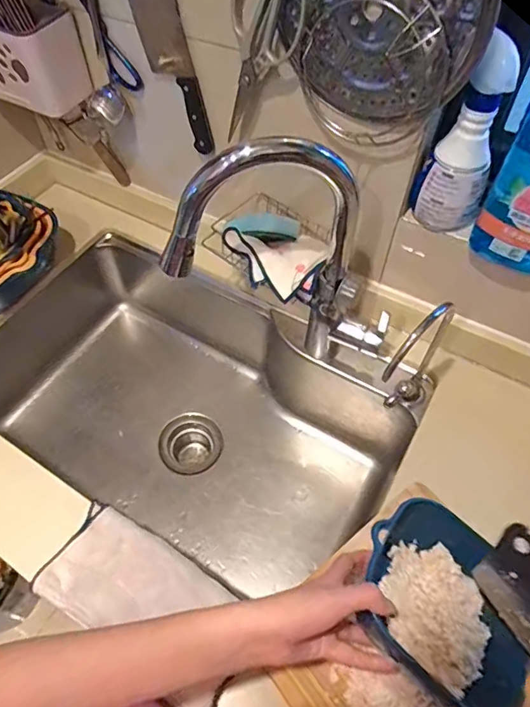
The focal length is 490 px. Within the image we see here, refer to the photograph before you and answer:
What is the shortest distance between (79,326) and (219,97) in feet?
1.776

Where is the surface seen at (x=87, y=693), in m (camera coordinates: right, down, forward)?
(-0.126, 0.239, 0.345)

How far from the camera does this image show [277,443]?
881 mm

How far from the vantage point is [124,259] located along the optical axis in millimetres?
992

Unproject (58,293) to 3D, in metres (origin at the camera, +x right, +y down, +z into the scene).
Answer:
(-0.395, -0.114, 0.897)

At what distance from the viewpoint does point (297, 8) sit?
51.6 cm

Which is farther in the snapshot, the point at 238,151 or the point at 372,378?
the point at 372,378

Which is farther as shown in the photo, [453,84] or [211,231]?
[211,231]

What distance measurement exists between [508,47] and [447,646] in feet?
1.844

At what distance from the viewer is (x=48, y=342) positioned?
0.919m

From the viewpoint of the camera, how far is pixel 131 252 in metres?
0.991

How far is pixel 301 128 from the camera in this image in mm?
623

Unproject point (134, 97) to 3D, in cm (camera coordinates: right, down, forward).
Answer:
(-20.2, -39.5, 72.2)

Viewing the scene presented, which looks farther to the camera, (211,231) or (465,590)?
(211,231)

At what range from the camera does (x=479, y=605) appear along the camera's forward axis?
0.497m

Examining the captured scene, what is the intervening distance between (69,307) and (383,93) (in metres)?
0.680

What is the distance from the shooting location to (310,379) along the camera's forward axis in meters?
0.863

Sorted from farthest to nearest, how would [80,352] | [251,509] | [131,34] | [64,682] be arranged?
[80,352]
[251,509]
[131,34]
[64,682]

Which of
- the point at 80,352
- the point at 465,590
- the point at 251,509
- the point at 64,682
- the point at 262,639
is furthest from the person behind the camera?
the point at 80,352

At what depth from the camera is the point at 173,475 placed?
2.787 feet

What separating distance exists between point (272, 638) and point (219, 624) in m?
0.041

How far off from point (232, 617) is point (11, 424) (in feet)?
2.158

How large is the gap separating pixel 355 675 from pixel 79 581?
31.8cm
